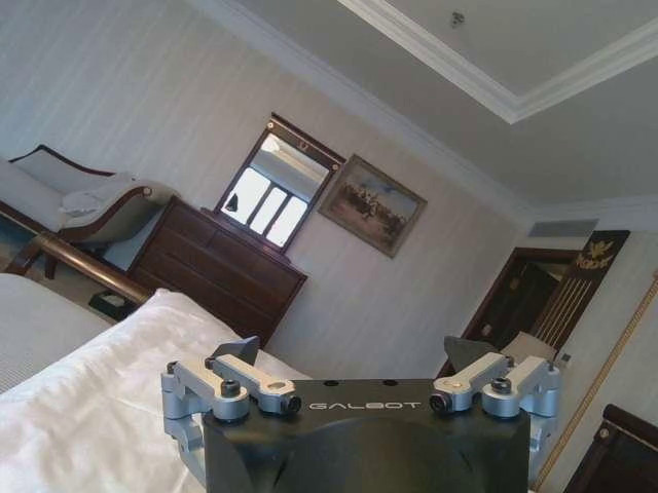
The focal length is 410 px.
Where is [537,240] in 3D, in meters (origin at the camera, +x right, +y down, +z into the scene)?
(1.769, -0.091, 3.470)

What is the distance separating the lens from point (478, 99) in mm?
2623

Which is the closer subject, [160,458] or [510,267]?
[160,458]

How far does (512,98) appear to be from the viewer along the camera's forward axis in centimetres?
260.5

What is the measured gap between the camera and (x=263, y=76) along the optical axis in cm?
338.3

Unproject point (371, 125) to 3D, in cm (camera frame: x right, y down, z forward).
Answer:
(35.2, -109.3, 352.3)

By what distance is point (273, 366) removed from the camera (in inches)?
56.90

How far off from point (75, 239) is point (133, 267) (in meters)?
0.427

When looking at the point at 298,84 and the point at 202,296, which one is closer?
the point at 202,296

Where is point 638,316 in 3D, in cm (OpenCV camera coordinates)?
(168.6, 35.9, 220.5)

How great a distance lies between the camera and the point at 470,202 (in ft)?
12.057

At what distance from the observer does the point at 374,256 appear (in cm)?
358.8

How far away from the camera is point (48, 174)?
10.097 feet

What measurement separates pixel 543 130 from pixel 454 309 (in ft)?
5.702

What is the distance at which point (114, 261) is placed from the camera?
129.19 inches

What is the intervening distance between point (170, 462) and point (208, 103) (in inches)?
125.87

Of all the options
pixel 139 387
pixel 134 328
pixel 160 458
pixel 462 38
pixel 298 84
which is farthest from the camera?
pixel 298 84

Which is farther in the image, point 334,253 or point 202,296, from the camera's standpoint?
point 334,253

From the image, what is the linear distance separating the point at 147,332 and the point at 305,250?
2.424 m

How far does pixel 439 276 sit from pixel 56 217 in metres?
2.990

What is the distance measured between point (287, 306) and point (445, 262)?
1533 mm

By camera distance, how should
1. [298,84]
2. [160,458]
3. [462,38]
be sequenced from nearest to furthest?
[160,458], [462,38], [298,84]

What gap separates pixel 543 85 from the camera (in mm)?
2368
